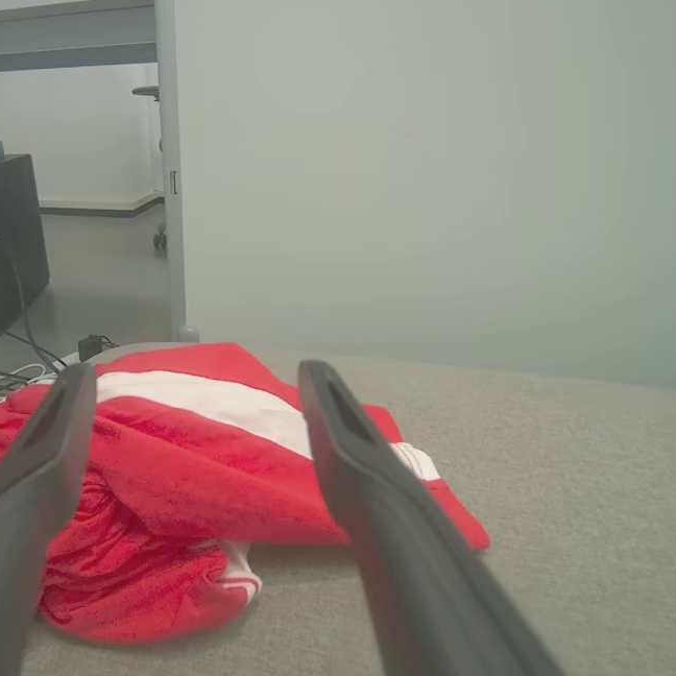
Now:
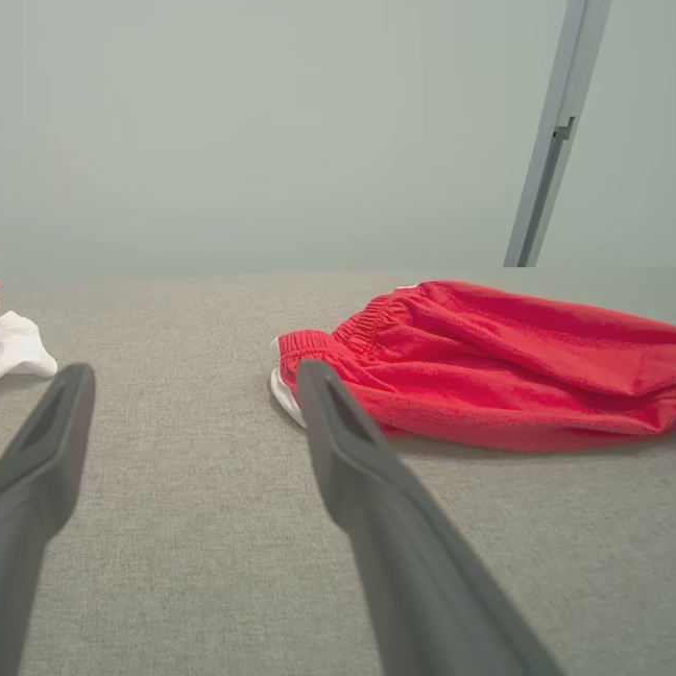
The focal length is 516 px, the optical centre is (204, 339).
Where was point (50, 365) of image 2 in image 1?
hidden
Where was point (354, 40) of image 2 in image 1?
out of view
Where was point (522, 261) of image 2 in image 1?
out of view
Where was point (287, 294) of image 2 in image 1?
[617, 427]
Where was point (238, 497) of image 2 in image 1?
out of view
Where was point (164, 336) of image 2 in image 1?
[466, 469]
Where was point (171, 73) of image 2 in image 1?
[452, 126]
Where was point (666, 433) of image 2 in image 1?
out of view
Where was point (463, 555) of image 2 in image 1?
on the gripper
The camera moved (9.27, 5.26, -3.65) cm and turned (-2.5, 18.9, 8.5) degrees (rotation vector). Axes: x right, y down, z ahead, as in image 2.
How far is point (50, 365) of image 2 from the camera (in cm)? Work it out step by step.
Same point in image 1: hidden, so can't triangulate
Depth by eye ≈ 34.9 cm
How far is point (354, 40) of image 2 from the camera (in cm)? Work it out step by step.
Same point in image 1: out of view, so can't triangulate
Depth by eye ≈ 71.7 cm
